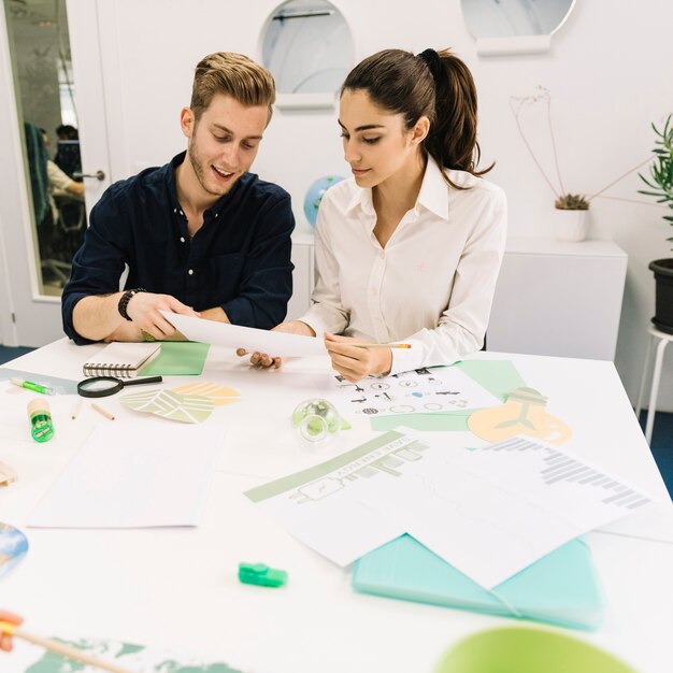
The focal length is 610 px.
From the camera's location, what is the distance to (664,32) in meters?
2.38

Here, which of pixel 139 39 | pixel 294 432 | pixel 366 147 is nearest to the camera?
pixel 294 432

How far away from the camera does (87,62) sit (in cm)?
303

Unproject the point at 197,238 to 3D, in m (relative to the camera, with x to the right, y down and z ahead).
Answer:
(-0.38, -0.27, 1.64)

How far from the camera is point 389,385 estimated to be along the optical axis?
1.23 meters

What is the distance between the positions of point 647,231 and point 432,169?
59.3 inches

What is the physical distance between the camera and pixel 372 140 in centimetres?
142

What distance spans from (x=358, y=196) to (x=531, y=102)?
1.37m

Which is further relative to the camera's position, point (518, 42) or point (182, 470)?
point (518, 42)

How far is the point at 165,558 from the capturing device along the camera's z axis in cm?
71

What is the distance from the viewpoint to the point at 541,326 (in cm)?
240

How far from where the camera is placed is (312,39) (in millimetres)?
2729

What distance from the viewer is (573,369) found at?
4.35 feet

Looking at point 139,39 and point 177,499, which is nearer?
point 177,499

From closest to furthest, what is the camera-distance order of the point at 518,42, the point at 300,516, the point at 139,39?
the point at 300,516 → the point at 518,42 → the point at 139,39

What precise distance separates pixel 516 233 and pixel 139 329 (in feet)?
6.07

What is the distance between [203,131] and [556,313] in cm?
153

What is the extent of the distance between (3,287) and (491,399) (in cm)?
319

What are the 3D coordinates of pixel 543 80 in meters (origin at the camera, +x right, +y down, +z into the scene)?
(0.86, -1.07, 2.52)

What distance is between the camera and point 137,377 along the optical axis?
1244 millimetres

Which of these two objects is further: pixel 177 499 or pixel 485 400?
pixel 485 400

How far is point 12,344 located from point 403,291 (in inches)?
112

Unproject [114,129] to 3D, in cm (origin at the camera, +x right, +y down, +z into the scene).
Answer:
(-113, -105, 308)
